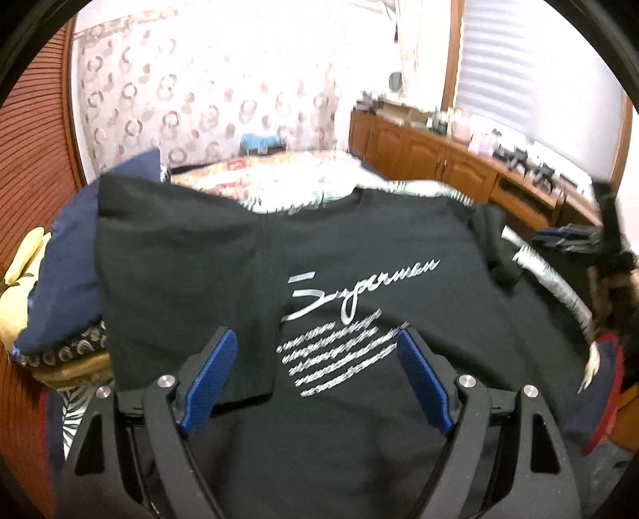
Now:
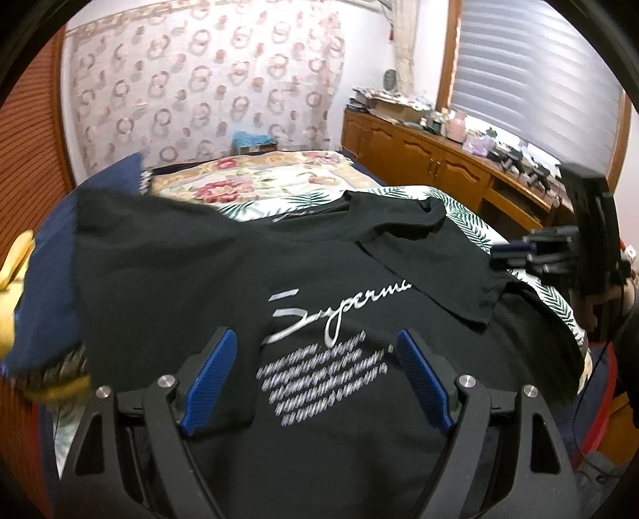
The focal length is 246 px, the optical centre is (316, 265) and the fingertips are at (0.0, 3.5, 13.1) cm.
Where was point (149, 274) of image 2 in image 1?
[170, 254]
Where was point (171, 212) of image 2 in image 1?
[191, 199]
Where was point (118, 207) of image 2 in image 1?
[140, 192]
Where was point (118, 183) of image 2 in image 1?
[138, 173]
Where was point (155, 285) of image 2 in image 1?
[176, 265]
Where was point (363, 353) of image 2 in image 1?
[379, 330]
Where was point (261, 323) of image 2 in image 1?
[280, 303]
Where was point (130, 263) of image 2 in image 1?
[152, 243]
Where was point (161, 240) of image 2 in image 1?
[183, 223]
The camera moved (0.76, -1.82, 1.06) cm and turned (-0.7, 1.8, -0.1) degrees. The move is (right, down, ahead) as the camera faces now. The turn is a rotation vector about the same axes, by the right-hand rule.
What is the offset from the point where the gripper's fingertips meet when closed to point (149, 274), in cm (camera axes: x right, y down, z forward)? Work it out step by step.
In image 1: (170, 254)
Lens distortion: too large to triangulate
Depth by eye ≈ 15.6 cm
Right of the camera ≈ -12.8 cm
Down from the camera ≈ 0.7 cm
From the fingertips = (right, down, depth) - fingertips = (-12.8, 0.7, 15.6) - (0.0, 3.5, 13.1) = (-12.8, -2.8, 2.5) cm
Would closing now pinch that exact spot? no
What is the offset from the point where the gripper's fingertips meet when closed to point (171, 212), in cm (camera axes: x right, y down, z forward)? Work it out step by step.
In image 1: (191, 199)
Lens distortion: noticeable, but triangulation still works here
Corrected for the turn = (191, 199) rotated by (0.7, -1.8, 0.1) degrees = (181, 194)
Disparity in y = 194 - 212 = -18 px
Pixels from centre = 194 - 265 = -71 px
Depth = (focal length · move down - pixels from centre · move ahead) / disparity = (246 · (-1.82) - (-71) · 1.06) / (-18) = (-447.72 - (-75.26)) / (-18) = -372.46 / (-18) = 20.7 cm
Right of the camera ≈ -14.3 cm
Down from the camera ≈ -5.2 cm
From the fingertips = (right, down, depth) - fingertips = (-14.3, -5.2, 20.7) - (0.0, 3.5, 13.1) = (-14.3, -8.7, 7.6) cm
Would closing now pinch that exact spot? no
